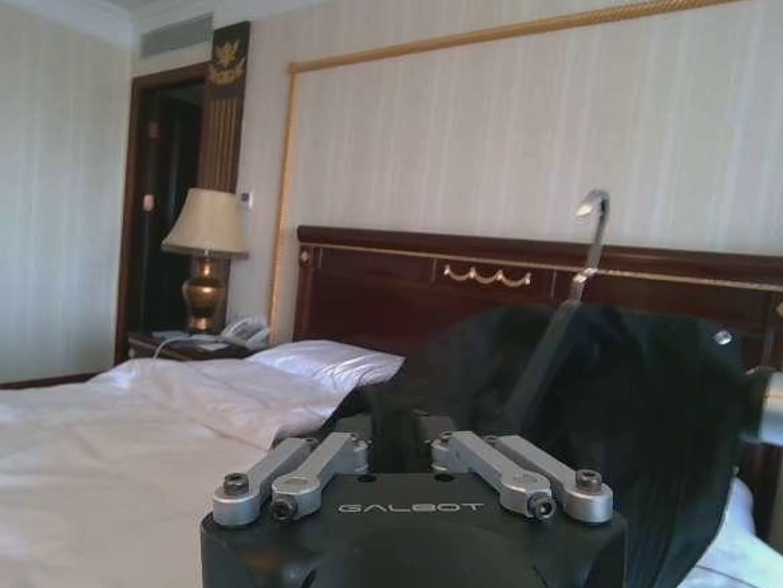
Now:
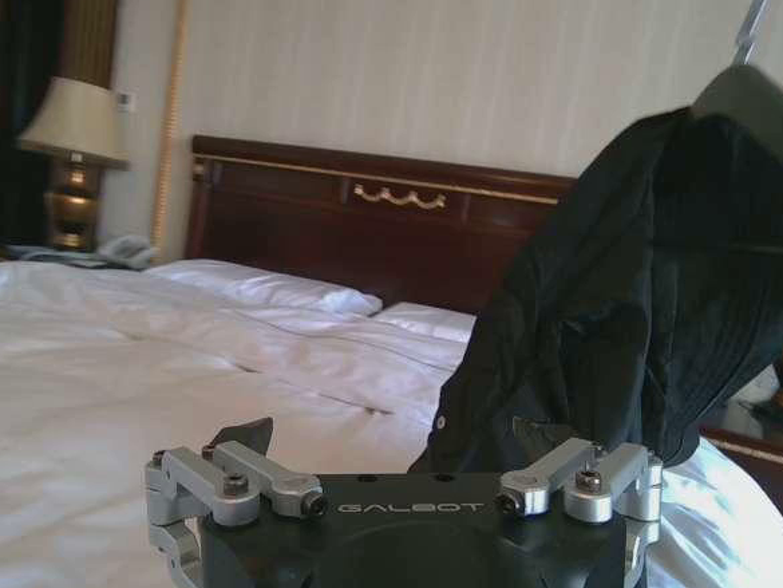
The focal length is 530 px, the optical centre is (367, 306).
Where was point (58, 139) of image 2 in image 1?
[190, 241]
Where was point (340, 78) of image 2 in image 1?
[426, 165]
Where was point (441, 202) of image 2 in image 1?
[527, 280]
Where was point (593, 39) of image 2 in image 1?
[681, 104]
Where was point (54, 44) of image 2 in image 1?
[197, 152]
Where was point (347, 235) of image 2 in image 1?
[437, 314]
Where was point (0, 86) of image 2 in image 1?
[157, 192]
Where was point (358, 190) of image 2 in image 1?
[446, 271]
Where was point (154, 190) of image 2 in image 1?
[270, 275]
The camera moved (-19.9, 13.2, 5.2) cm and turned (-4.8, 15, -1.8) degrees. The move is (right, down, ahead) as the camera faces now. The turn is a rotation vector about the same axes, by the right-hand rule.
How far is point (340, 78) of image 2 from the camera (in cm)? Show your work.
Match in image 1: (426, 165)
Lens distortion: small
Without the rotation = (426, 165) rotated by (4.8, -15, 1.8) degrees = (291, 115)
Shift in x = 291 − 340 = -49 px
Pixels from centre = 291 − 367 = -76 px
Depth = (focal length × move right − pixels from centre × move ahead) ÷ shift = (530 × (-19.9) − (-76) × 5.2) ÷ (-49) = (-10547 − (-395.2)) ÷ (-49) = -10151.8 ÷ (-49) = 207.2 cm
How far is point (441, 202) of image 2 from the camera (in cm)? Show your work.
Match in image 1: (527, 280)
Lens distortion: small
Without the rotation = (527, 280) rotated by (4.8, -15, 1.8) degrees = (386, 240)
Shift in x = 386 − 441 = -55 px
Pixels from centre = 386 − 367 = 19 px
Depth = (focal length × move right − pixels from centre × move ahead) ÷ shift = (530 × (-19.9) − 19 × 5.2) ÷ (-55) = (-10547 − 98.8) ÷ (-55) = -10645.8 ÷ (-55) = 193.6 cm
